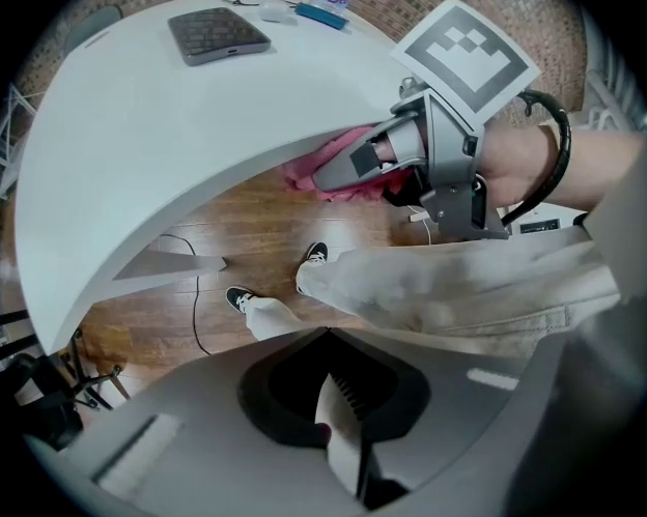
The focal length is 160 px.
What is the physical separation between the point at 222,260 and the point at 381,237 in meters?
1.00

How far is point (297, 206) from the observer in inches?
32.94

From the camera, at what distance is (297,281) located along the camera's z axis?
30.93 inches

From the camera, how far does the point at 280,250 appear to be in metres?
0.80

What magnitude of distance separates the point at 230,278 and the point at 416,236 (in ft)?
4.66

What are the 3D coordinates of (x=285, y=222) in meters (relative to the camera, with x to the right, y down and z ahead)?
(-0.203, -0.194, 0.812)

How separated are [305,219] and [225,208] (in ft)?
1.39

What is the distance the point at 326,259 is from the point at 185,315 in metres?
0.78

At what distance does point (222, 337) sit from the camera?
66.8 centimetres

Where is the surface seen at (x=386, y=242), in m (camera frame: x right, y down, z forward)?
(0.462, -0.113, 1.100)

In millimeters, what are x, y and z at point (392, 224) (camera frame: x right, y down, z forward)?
(533, -263, 1132)

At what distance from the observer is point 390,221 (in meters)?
1.12

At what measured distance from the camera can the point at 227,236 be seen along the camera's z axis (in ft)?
2.27

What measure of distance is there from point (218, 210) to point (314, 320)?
78.2 cm

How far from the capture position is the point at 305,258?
85.3 centimetres

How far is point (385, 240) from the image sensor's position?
1095 mm

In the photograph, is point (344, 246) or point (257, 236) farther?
point (344, 246)

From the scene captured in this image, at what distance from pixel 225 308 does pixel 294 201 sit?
0.67 m

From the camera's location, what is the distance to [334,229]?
929mm
